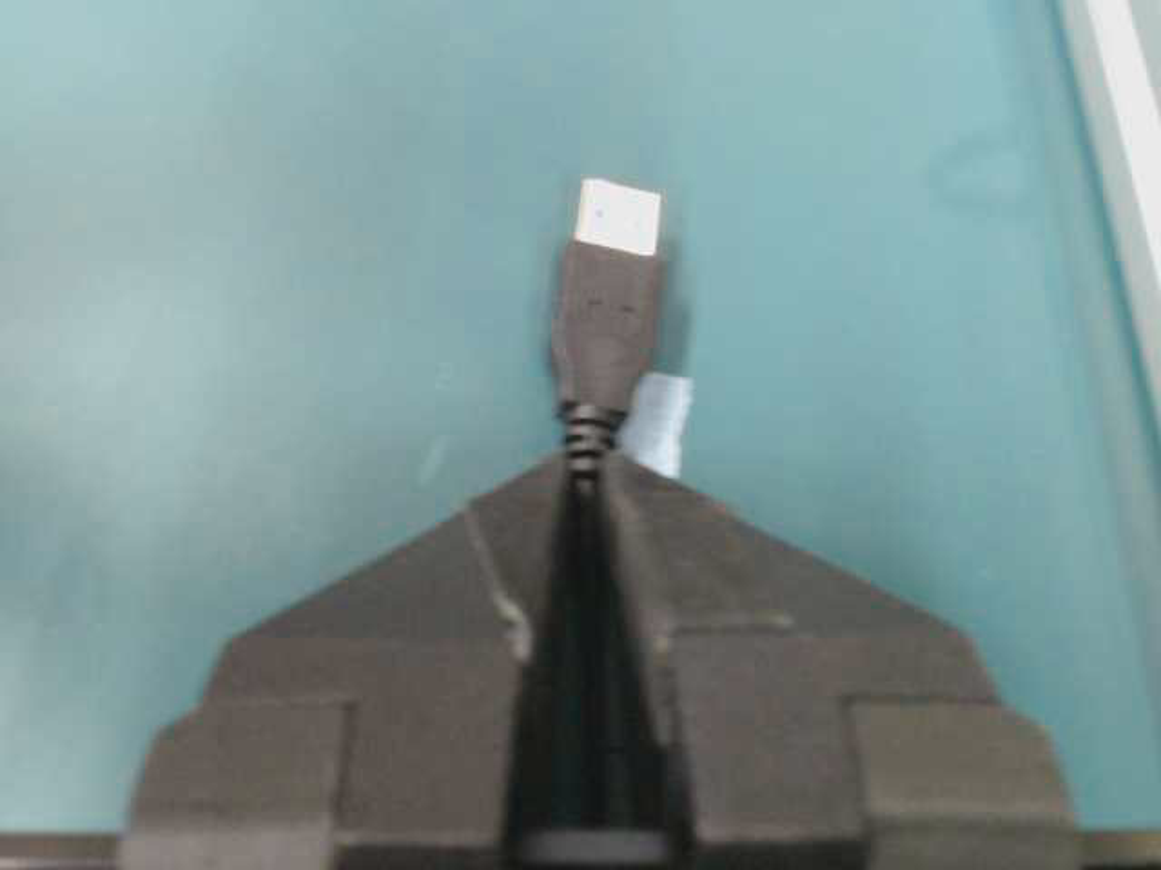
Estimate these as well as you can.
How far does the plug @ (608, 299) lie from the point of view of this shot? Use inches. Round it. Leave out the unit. 7
